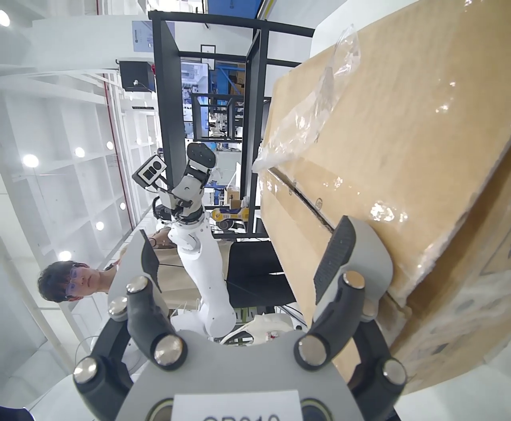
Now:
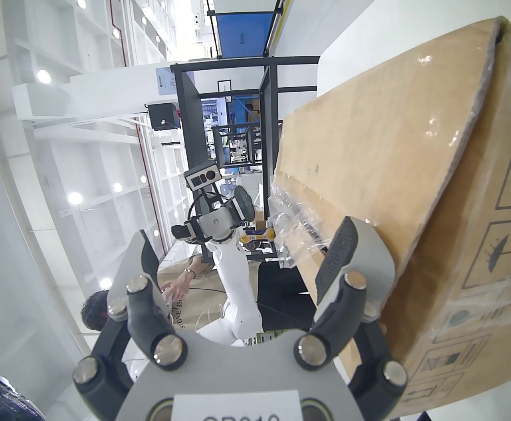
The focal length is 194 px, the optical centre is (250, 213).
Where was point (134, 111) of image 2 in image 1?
[103, 66]
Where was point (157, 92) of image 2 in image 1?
[131, 48]
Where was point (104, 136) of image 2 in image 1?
[67, 92]
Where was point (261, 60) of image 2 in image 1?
[252, 21]
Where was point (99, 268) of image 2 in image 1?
[57, 240]
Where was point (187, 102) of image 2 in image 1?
[164, 59]
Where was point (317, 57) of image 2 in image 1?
[312, 30]
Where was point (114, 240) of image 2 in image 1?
[74, 210]
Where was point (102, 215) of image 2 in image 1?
[61, 181]
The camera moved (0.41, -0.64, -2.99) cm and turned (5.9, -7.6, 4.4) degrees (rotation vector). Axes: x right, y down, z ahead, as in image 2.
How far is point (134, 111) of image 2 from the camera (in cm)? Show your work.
Match in image 1: (103, 66)
Lens distortion: too large to triangulate
Depth ≈ 325.3 cm
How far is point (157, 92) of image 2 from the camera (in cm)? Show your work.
Match in image 1: (131, 48)
Lens distortion: too large to triangulate
Depth ≈ 317.1 cm
